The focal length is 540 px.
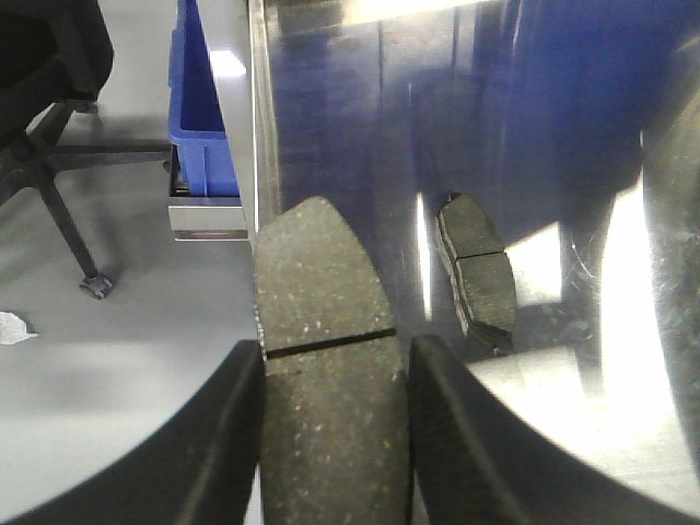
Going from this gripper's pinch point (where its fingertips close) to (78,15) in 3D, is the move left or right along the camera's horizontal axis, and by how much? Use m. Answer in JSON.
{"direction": "left", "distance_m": 0.409}

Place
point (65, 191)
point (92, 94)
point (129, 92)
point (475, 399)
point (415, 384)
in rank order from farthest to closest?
point (129, 92)
point (65, 191)
point (92, 94)
point (415, 384)
point (475, 399)

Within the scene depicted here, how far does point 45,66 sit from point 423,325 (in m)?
0.819

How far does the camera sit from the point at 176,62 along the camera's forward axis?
2.824 feet

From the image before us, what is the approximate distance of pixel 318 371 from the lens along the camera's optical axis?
0.362ft

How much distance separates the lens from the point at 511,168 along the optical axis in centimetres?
40.2

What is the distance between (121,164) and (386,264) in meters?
1.178

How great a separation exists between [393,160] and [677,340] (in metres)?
0.217

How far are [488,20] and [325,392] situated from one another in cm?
46.9

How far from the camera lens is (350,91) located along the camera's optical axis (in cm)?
44.2

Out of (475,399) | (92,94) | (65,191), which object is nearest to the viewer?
(475,399)

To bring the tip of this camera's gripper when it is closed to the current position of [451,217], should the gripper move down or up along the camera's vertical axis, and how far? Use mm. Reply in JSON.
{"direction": "up", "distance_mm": 45}

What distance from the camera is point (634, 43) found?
485mm

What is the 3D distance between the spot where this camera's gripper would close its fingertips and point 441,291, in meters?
0.236

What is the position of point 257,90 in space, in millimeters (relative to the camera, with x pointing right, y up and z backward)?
(-65, 123, -444)

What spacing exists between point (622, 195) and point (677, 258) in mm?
57

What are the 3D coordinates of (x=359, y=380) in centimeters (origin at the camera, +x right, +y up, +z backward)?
(0.4, -2.8, -11.0)

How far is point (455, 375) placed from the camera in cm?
9.8

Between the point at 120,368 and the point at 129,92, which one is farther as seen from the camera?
the point at 129,92

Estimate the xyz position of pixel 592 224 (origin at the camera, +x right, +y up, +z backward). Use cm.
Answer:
(17.7, 1.0, -37.8)

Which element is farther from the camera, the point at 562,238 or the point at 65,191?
the point at 65,191

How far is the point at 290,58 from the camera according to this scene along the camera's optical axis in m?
0.462

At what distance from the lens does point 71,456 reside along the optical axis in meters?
1.001

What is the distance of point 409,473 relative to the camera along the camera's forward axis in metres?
0.113

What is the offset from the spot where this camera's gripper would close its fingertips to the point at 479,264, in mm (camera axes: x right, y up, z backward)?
(91, 14, -227)

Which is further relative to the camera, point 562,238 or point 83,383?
point 83,383

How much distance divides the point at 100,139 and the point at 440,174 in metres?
1.245
